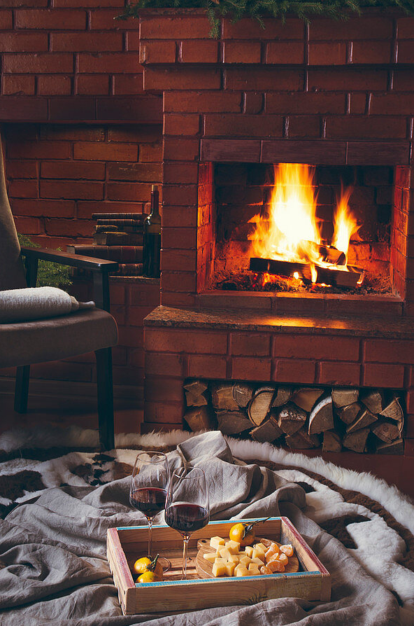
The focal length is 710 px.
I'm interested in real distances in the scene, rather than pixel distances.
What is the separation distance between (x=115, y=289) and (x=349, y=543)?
4.75 ft

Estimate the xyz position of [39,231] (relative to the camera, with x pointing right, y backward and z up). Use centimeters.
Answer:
(-73, -306, 35)

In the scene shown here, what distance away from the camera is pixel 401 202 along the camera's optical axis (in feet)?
8.11

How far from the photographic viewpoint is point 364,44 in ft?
7.32

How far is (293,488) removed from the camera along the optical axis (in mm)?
1749

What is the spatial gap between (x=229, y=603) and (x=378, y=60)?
1.70 metres

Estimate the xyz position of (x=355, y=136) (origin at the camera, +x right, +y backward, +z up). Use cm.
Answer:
(49, -233, 58)

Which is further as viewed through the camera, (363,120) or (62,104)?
(62,104)

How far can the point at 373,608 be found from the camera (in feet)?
4.29

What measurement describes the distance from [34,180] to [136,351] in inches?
35.2

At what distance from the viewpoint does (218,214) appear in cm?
281

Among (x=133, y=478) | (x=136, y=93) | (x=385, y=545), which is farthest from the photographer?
(x=136, y=93)

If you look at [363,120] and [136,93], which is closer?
[363,120]

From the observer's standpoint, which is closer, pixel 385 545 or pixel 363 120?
pixel 385 545

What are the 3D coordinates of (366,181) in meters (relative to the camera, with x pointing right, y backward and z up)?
(0.61, -2.71, 0.51)

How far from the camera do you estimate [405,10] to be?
2160mm

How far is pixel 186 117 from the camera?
238 cm

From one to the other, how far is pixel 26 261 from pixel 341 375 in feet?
3.82

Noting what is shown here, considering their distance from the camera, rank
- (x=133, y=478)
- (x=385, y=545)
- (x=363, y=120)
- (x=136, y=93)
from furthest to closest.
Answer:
(x=136, y=93)
(x=363, y=120)
(x=385, y=545)
(x=133, y=478)

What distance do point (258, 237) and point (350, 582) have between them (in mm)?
1629

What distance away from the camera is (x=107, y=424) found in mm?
2198

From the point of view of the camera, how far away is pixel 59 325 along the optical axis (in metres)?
2.01

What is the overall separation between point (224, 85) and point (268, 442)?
120 cm
